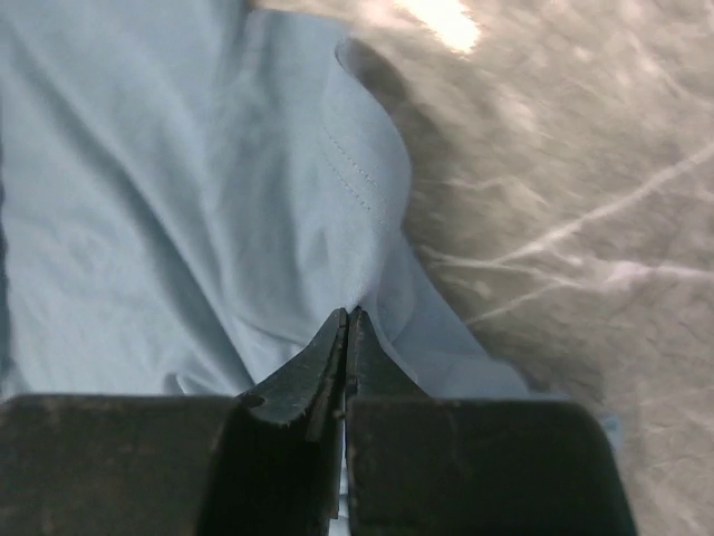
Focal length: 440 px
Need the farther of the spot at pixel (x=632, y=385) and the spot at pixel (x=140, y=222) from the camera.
spot at pixel (x=140, y=222)

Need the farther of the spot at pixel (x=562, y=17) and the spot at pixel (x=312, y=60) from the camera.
spot at pixel (x=312, y=60)

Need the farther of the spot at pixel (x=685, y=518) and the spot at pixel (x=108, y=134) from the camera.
spot at pixel (x=108, y=134)

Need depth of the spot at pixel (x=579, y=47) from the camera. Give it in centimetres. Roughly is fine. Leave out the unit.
16

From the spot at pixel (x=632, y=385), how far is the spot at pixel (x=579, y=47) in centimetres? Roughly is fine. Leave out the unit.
14

